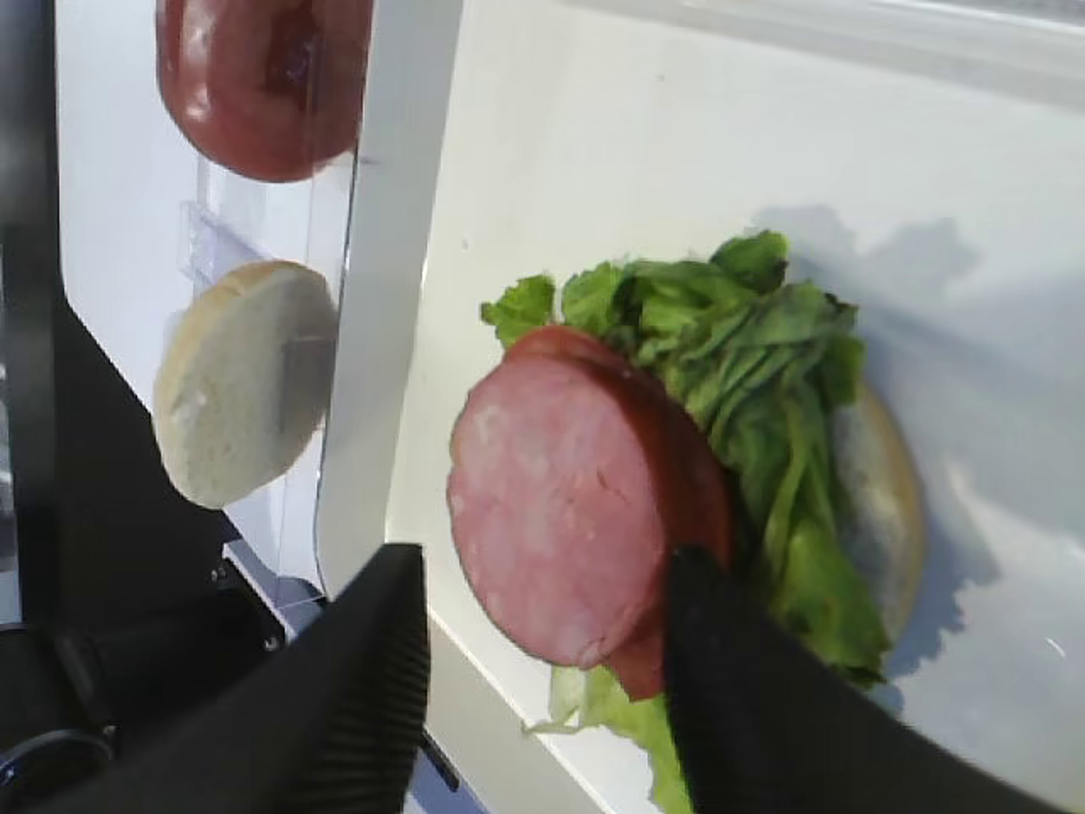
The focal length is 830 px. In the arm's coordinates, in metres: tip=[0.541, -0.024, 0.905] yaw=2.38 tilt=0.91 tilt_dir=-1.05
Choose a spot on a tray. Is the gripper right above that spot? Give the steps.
Tray: at (906, 136)
Where the gripper would land: (752, 540)
Error right in the image: about 0.007 m
Error up in the image: about 0.072 m
Image right, in the arm's axes = (cos(yaw), sin(yaw)) = (cos(2.38), sin(2.38)) = (-0.724, 0.690)
Image up, in the arm's axes = (-sin(yaw), cos(yaw)) = (-0.690, -0.724)
Move = error right * image right + error up * image up = 0.007 * (-0.724, 0.690) + 0.072 * (-0.690, -0.724) = (-0.055, -0.047) m
Target = tip + move = (0.541, -0.024) + (-0.055, -0.047) = (0.486, -0.071) m
Distance to move = sqrt((-0.055)^2 + (-0.047)^2) = 0.072 m
Lined up (within 0.02 m)? 0.072 >= 0.02, so no
